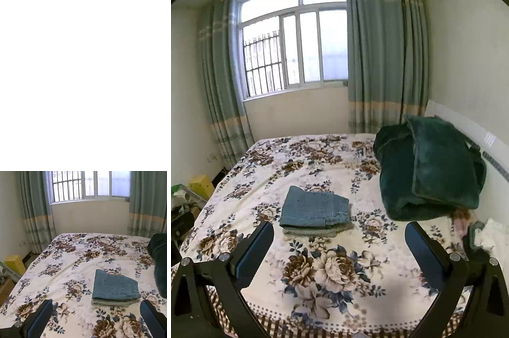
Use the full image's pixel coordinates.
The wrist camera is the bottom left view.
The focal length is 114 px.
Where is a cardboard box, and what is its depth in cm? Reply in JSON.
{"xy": [2, 291], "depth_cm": 108.8}
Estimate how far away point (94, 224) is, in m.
1.72
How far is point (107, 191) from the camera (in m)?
1.48
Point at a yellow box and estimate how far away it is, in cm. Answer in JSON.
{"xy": [15, 263], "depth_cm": 139.1}
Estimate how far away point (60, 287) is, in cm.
82.7
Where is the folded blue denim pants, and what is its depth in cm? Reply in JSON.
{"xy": [115, 288], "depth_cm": 69.1}
